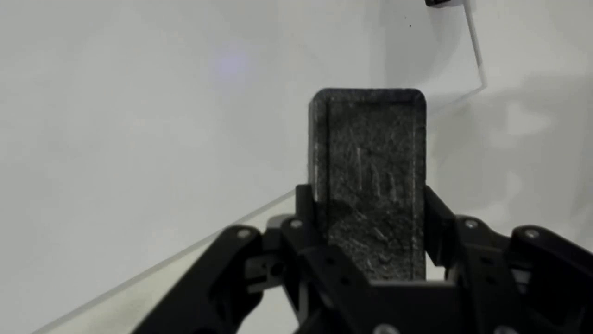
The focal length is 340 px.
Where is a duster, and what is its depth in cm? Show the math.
Position in the image: (373, 149)
Edge pixels: (310, 184), (425, 184)
Apparent size = 425 - 310 = 115 px
Physical size ~ 4.9 cm
Depth = focal length * physical size / apparent size = 340 * 4.9 / 115 = 14.5 cm
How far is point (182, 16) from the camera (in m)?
0.245
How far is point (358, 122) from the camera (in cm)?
14.6
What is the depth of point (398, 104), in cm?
14.7
